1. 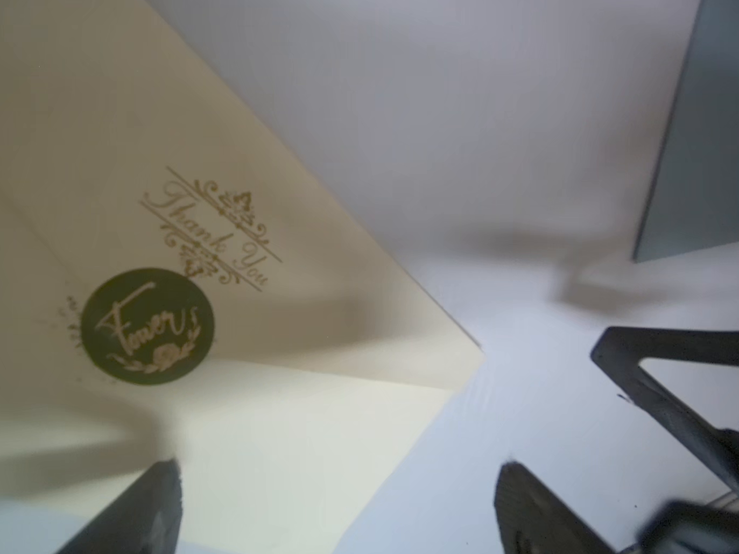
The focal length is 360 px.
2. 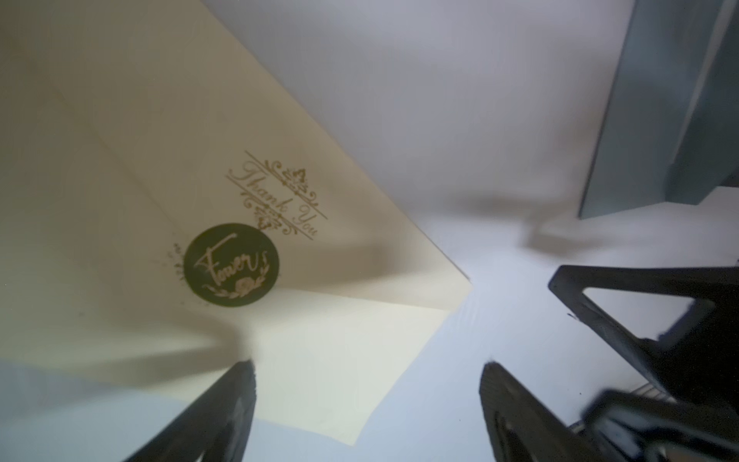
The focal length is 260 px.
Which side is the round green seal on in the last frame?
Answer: left
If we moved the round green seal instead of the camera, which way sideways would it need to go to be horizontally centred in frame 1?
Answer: right
